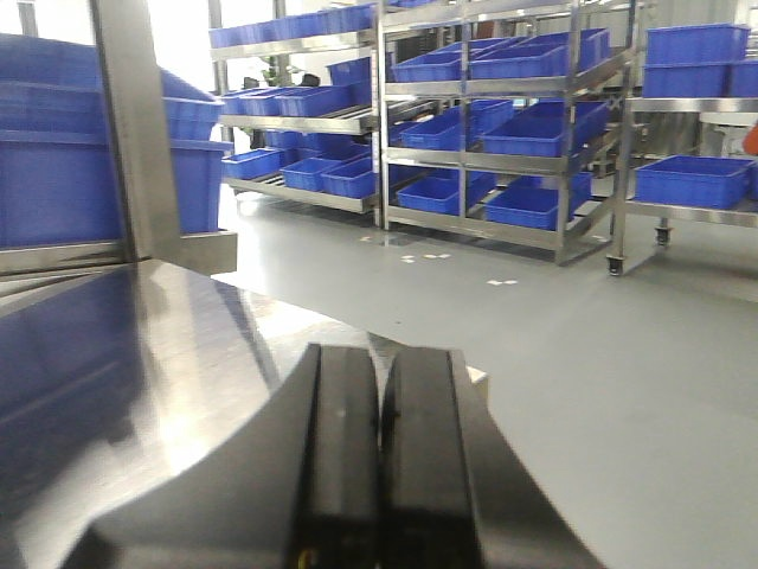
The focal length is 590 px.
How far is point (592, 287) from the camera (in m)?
2.752
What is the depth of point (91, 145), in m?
0.764
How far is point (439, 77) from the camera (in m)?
3.375
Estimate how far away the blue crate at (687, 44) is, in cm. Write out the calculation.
Actual size ~ 41.6 cm
Edge pixels: (648, 46), (747, 42)
Size in the image = sqrt((747 - 648)**2 + (46 - 42)**2) = 99 px
Depth = focal length * actual size / size in the image = 590 * 41.6 / 99 = 247.9 cm
